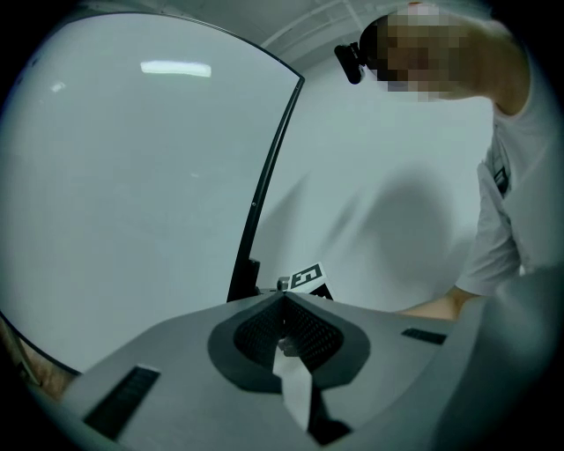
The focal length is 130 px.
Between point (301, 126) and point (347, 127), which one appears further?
point (301, 126)

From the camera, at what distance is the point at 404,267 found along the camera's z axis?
0.276 meters

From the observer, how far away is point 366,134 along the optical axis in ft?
1.433

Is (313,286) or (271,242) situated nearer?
(313,286)

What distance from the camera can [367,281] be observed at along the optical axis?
0.327 m

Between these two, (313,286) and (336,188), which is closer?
(313,286)

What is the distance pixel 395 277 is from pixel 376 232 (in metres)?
0.139

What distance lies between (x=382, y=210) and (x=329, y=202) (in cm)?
18.7

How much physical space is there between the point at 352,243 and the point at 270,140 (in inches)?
14.28

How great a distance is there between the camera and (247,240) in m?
0.210

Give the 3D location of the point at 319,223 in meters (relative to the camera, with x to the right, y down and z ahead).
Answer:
(0.132, -0.007, 0.476)

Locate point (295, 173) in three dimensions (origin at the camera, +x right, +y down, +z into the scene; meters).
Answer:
(0.061, -0.254, 0.622)

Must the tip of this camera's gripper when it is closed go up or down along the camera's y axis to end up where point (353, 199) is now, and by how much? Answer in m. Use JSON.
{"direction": "up", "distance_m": 0.141}

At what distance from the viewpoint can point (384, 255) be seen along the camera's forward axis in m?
0.318

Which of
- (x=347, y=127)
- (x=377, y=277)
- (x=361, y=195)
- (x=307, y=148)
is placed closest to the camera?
(x=377, y=277)

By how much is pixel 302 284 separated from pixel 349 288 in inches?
9.39

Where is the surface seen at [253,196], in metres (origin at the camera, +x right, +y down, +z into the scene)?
(-0.051, -0.048, 0.221)

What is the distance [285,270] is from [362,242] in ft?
0.978

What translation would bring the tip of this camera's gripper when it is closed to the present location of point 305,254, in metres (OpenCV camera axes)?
(0.073, 0.054, 0.368)

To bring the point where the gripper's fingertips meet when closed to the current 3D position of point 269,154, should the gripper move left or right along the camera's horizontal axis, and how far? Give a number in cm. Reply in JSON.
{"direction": "left", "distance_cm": 3.4}

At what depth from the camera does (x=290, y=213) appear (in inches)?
22.56

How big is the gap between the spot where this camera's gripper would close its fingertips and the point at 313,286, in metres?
0.098

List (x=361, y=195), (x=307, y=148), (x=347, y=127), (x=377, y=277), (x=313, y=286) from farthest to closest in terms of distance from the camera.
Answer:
1. (x=307, y=148)
2. (x=347, y=127)
3. (x=361, y=195)
4. (x=377, y=277)
5. (x=313, y=286)

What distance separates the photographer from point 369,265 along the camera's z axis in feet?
1.105

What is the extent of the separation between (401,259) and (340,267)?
179mm

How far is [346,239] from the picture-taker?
15.75 inches

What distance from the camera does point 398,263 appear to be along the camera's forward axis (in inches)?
11.34
